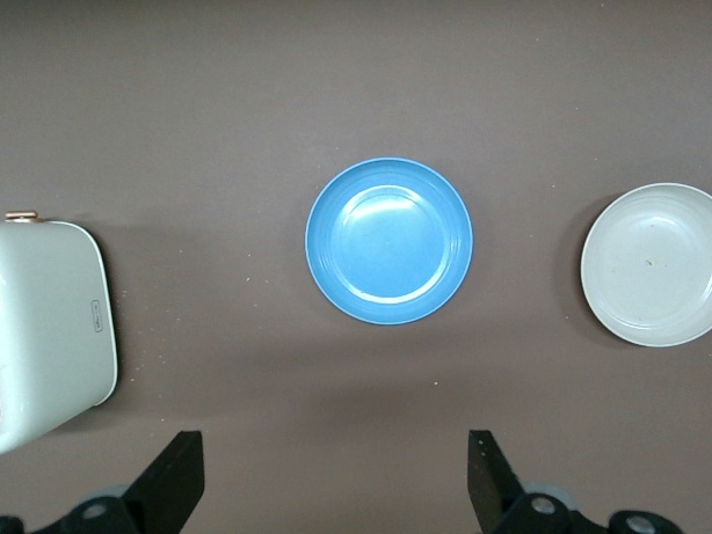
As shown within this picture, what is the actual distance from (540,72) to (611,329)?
12.76 inches

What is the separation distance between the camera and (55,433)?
0.582 meters

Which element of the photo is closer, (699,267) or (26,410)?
(26,410)

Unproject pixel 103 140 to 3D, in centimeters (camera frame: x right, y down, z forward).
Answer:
(-31.1, -15.6, 55.7)

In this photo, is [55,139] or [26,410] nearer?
[26,410]

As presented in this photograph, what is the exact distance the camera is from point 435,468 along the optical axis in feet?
1.876

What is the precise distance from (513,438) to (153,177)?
0.559 meters

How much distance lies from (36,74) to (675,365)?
0.873 metres

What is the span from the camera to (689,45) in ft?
1.746

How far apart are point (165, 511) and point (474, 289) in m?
0.479

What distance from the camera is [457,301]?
55.8cm

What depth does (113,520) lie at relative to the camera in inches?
3.97

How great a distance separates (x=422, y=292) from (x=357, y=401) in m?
0.162

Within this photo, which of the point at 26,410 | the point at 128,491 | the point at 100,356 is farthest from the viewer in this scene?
the point at 100,356

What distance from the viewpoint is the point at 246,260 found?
56.2 cm

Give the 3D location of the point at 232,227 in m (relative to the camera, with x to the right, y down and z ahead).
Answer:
(-0.153, -0.049, 0.560)

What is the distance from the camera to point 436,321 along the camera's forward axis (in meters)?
0.561

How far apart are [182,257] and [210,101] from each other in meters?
0.195

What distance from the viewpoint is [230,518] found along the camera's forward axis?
58.3 cm

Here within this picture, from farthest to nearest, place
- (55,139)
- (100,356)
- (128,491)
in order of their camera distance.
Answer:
(55,139), (100,356), (128,491)

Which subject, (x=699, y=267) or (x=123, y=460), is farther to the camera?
(x=123, y=460)

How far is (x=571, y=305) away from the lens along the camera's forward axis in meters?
0.555

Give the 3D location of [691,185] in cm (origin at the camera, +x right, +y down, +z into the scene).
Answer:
(41.4, -10.0, 54.1)
